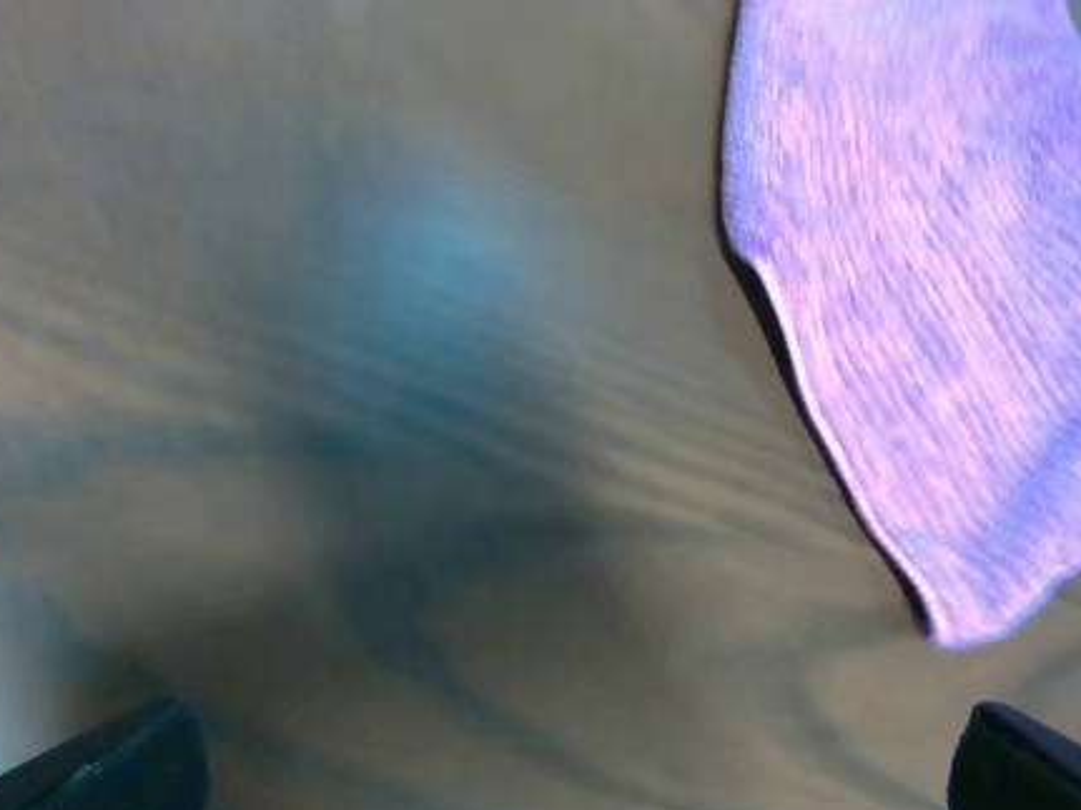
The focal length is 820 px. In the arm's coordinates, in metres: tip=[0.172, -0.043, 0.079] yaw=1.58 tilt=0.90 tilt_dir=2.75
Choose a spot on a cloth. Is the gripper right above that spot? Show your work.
Cloth: pixel (969, 229)
Spot straight below the gripper: (370, 743)
Error right in the image ≈ 0.215 m
Error up in the image ≈ 0.194 m
Image right, in the arm's axes = (cos(yaw), sin(yaw)) = (cos(1.58), sin(1.58)) = (-0.009, 1.000)
Image up, in the arm's axes = (-sin(yaw), cos(yaw)) = (-1.000, -0.009)
Move = error right × image right + error up × image up = 0.215 × (-0.009, 1.000) + 0.194 × (-1.000, -0.009) = (-0.196, 0.213) m
Target = tip + move = (0.172, -0.043) + (-0.196, 0.213) = (-0.024, 0.170) m
Length of the move = √((-0.196)² + 0.213²) = 0.289 m
Lined up (within 0.02 m)? 0.289 ≥ 0.02, so no
